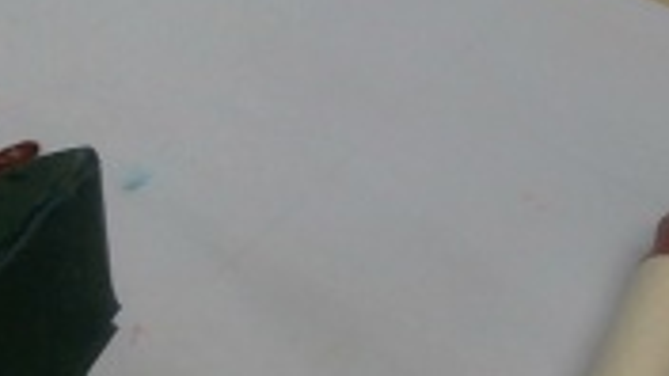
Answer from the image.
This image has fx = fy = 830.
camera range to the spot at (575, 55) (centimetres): 37.0
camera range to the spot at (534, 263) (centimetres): 27.4
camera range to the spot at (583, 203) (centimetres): 29.9
